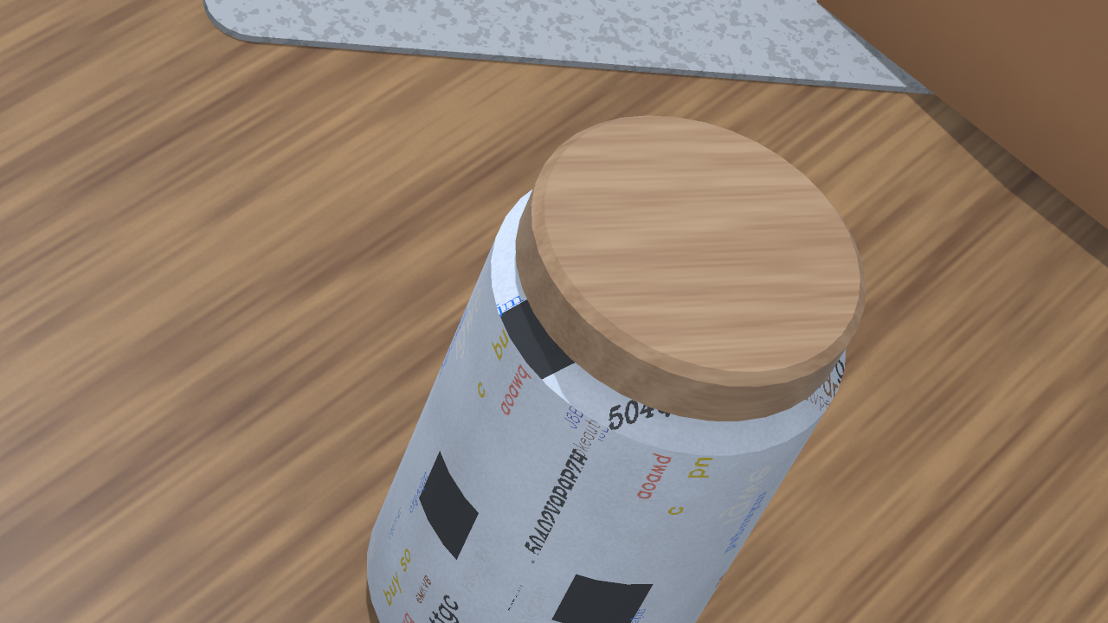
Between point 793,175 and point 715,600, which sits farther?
point 715,600

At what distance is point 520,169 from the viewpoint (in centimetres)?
68.2

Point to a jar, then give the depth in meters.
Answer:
(621,385), 0.482 meters

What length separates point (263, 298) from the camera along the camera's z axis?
627mm

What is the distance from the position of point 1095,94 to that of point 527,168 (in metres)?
0.16

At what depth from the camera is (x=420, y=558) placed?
1.791 feet

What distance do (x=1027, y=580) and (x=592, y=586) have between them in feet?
0.54

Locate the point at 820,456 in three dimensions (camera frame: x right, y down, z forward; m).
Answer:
(0.068, 0.037, 0.648)

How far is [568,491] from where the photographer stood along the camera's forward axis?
0.50m

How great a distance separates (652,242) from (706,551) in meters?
0.07

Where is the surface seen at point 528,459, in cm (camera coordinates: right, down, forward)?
(-0.5, 2.9, 50.3)

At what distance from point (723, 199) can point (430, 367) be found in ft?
0.47

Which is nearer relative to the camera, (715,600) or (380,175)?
(715,600)

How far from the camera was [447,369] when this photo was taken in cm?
52.9

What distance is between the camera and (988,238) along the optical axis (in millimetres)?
719

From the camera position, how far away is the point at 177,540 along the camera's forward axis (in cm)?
57.5

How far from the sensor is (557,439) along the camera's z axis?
19.47 inches

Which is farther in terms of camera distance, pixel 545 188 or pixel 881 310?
pixel 881 310
